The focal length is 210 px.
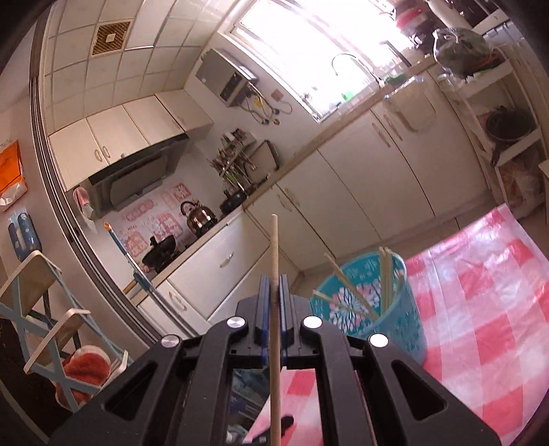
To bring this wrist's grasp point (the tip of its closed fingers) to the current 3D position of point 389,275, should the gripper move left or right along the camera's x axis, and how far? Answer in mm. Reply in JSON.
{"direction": "right", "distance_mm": 130}

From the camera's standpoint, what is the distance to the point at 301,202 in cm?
129.7

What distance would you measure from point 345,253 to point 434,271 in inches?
41.88

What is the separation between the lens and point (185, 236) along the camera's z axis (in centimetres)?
175.1

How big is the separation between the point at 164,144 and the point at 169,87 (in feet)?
2.950

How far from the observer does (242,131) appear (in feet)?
5.825

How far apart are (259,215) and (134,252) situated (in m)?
1.051

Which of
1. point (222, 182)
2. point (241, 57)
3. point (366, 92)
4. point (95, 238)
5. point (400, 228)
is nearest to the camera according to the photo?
point (400, 228)

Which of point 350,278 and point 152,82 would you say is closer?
point 350,278

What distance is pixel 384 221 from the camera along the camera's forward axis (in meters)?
1.076

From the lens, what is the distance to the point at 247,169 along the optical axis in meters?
1.892

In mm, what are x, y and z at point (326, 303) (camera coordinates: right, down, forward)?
(68, 96, 257)

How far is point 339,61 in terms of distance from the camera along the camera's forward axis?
3.662 feet

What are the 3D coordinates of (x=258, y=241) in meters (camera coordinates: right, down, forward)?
(-0.119, 0.085, 1.544)

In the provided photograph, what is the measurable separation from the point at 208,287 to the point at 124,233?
912 millimetres

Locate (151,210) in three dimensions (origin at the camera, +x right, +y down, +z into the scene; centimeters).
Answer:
(-107.3, -16.6, 162.3)

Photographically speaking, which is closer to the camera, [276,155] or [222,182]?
[276,155]

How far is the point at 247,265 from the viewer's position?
1411 millimetres

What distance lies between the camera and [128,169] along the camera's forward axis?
120.9 centimetres

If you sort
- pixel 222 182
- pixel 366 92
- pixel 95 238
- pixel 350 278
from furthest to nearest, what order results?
pixel 222 182 > pixel 95 238 > pixel 366 92 > pixel 350 278

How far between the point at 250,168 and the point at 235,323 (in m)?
1.874

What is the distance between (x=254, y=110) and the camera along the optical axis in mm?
1607

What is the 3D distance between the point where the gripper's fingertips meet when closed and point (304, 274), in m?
1.580

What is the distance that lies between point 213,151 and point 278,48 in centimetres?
124.4

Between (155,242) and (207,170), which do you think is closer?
(155,242)

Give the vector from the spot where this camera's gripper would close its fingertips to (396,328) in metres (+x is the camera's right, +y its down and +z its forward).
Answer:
(0.114, 0.057, 0.031)

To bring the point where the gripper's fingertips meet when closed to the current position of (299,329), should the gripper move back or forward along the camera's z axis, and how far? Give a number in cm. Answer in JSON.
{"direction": "back", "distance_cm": 5.1}
